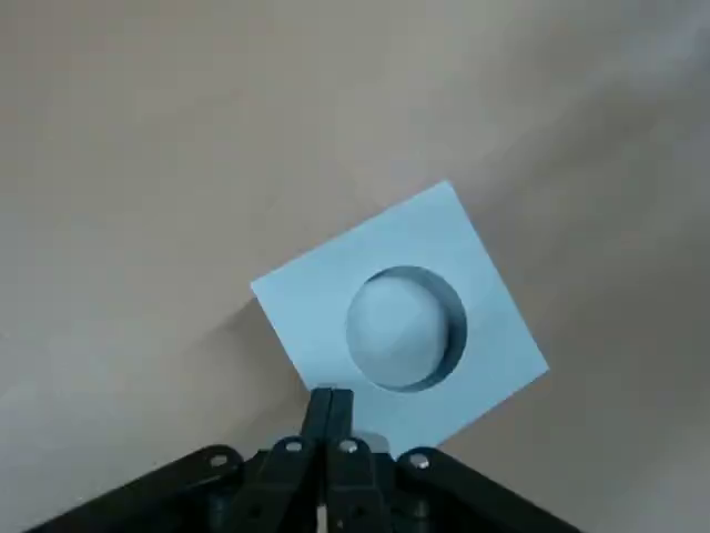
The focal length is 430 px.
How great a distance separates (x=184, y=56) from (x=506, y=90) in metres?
0.194

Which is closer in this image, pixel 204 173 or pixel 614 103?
pixel 204 173

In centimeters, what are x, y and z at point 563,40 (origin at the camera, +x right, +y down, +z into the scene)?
(13.5, -15.2, 27.9)

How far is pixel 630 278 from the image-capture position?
0.275 meters

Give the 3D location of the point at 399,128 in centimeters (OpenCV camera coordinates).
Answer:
(2.6, -8.7, 25.8)

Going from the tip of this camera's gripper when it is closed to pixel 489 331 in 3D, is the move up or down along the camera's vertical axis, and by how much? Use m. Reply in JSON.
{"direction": "up", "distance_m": 0.027}

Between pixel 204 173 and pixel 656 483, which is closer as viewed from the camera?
pixel 204 173

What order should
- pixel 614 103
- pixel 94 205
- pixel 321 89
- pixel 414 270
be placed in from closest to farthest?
1. pixel 414 270
2. pixel 94 205
3. pixel 321 89
4. pixel 614 103

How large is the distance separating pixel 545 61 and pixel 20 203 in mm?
319

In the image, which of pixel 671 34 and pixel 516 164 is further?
pixel 671 34

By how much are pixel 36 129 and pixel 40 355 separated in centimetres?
11.9

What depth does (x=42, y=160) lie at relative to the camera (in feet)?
0.742

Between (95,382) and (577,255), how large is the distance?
0.288 m

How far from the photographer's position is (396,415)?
0.544 ft

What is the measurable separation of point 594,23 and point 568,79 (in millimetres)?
44

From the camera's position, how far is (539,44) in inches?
10.88

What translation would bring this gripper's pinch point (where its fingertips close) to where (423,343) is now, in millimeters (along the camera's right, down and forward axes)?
(36, -20, 27)

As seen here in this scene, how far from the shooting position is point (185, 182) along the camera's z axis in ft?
0.778

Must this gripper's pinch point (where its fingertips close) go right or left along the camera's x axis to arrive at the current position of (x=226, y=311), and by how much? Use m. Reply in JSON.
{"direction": "left", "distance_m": 0.063}

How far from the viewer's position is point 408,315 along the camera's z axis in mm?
184

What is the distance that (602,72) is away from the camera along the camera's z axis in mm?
282

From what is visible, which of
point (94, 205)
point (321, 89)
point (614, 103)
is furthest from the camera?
point (614, 103)

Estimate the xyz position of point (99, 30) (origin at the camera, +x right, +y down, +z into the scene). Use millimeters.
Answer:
(-142, -133, 235)

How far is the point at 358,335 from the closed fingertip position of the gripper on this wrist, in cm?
3.3

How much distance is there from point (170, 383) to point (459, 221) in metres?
0.171

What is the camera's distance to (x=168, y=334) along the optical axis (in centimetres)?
23.0

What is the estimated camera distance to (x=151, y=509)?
8.6 cm
